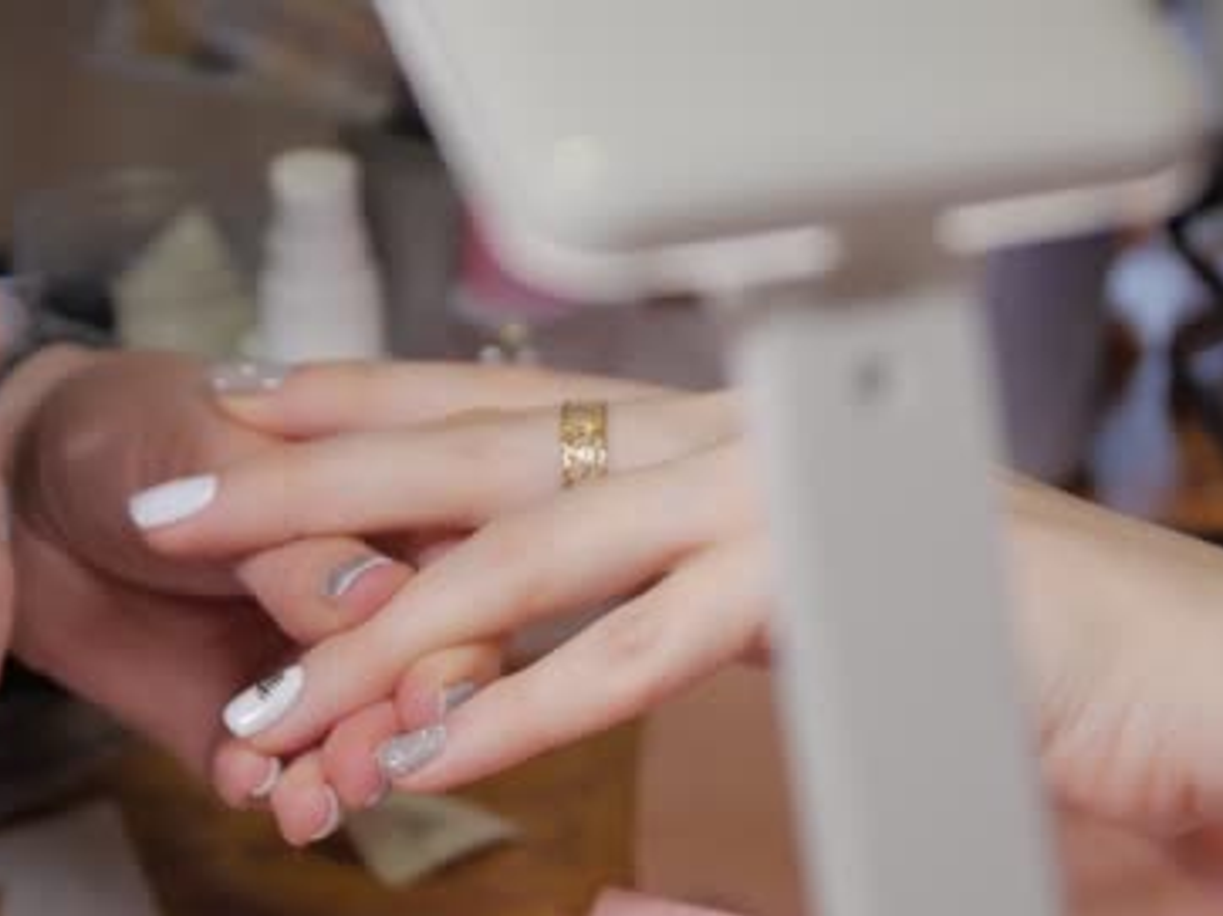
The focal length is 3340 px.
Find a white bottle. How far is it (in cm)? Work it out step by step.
Location: (319, 265)
Endpoints: (312, 150), (322, 359)
Span in the image = sqrt((322 - 312)^2 + (359 - 150)^2) = 209 px
Real span: about 5.2 cm
Distance = focal length * real span / span in the image = 3340 * 5.2 / 209 = 83.1 cm
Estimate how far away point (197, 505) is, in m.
0.679
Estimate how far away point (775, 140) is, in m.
0.428
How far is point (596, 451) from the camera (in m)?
0.695
